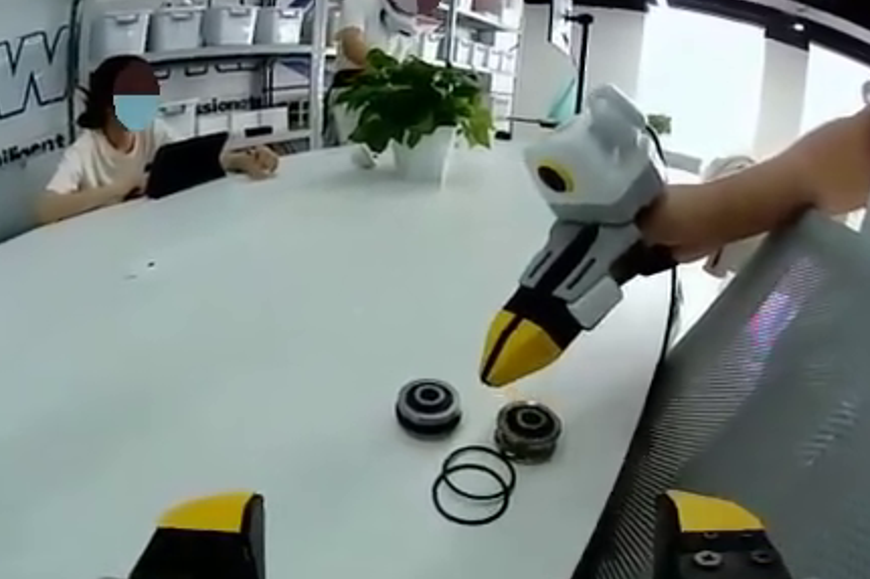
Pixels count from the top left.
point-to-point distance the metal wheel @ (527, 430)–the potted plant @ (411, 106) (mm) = 790
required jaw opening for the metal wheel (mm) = 41
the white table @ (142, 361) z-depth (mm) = 293
